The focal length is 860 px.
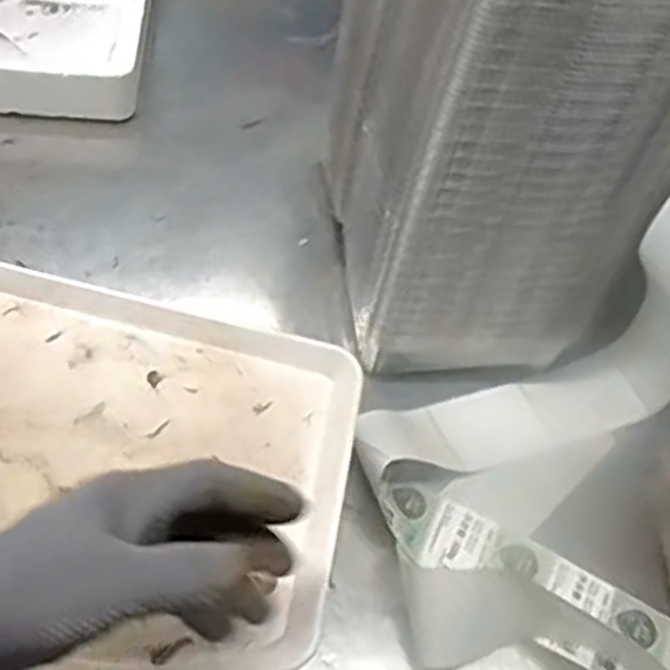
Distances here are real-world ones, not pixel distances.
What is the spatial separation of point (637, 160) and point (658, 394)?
9.37 inches

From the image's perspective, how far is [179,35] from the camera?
0.94 meters

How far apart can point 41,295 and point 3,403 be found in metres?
0.08

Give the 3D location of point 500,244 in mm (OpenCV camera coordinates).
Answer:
(107, -63, 589)

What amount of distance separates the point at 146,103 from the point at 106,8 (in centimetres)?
15.1

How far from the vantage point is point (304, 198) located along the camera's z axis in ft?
2.64

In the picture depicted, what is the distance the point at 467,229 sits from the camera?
0.57m

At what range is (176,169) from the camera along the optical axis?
0.80 meters

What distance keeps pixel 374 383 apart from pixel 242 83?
38.5cm

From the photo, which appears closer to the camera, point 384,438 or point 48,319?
point 48,319

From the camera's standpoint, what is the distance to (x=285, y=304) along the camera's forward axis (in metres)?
0.75

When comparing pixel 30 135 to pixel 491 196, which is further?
pixel 30 135

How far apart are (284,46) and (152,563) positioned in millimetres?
743

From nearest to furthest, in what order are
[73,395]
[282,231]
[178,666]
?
[178,666] → [73,395] → [282,231]

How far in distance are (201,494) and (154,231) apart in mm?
437

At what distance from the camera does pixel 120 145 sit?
2.696 ft

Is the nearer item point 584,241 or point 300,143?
point 584,241

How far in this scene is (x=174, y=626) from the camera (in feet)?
1.51

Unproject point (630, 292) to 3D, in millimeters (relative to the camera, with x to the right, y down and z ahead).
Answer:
(209, -34, 662)

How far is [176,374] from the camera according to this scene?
1.791 ft

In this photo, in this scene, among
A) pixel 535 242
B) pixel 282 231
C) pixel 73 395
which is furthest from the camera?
pixel 282 231

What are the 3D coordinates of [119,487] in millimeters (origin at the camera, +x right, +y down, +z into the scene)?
(-89, 61, 348)

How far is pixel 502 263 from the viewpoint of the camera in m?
0.61
